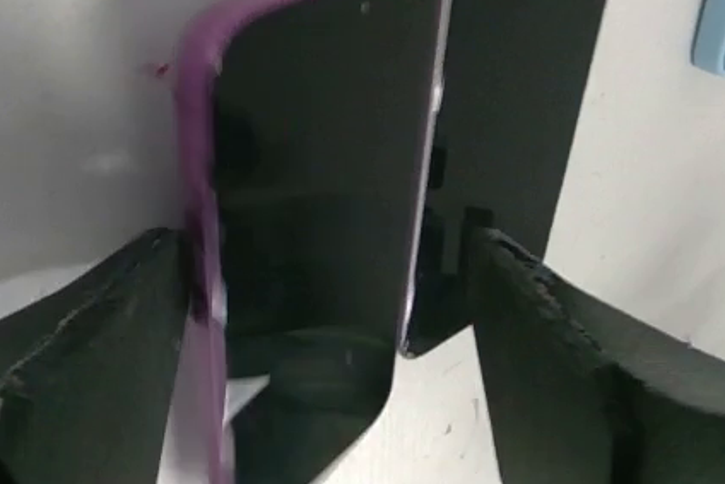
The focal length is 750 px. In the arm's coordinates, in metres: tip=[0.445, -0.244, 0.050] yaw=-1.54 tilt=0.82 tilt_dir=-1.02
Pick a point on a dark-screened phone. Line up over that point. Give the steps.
Dark-screened phone: at (318, 180)
Where the gripper would land: (295, 223)
Error right in the image ≈ 0.006 m
Error up in the image ≈ 0.008 m
Image right, in the arm's axes = (cos(yaw), sin(yaw)) = (cos(-1.54), sin(-1.54)) = (0.031, -1.000)
Image up, in the arm's axes = (-sin(yaw), cos(yaw)) = (1.000, 0.031)
Move = error right × image right + error up × image up = 0.006 × (0.031, -1.000) + 0.008 × (1.000, 0.031) = (0.008, -0.006) m
New position = tip + move = (0.445, -0.244) + (0.008, -0.006) = (0.453, -0.250) m
Length of the move = √(0.008² + (-0.006)²) = 0.010 m
Lined up to begin with (within 0.02 m)? 0.010 < 0.02, so yes
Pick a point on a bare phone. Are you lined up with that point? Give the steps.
Bare phone: at (525, 26)
Where the gripper would land: (295, 223)
Error right in the image ≈ 0.081 m
Error up in the image ≈ 0.024 m
Image right, in the arm's axes = (cos(yaw), sin(yaw)) = (cos(-1.54), sin(-1.54)) = (0.031, -1.000)
Image up, in the arm's axes = (-sin(yaw), cos(yaw)) = (1.000, 0.031)
Move = error right × image right + error up × image up = 0.081 × (0.031, -1.000) + 0.024 × (1.000, 0.031) = (0.027, -0.080) m
New position = tip + move = (0.445, -0.244) + (0.027, -0.080) = (0.472, -0.324) m
Length of the move = √(0.027² + (-0.080)²) = 0.084 m
Lined up (within 0.02 m)? 0.084 ≥ 0.02, so no
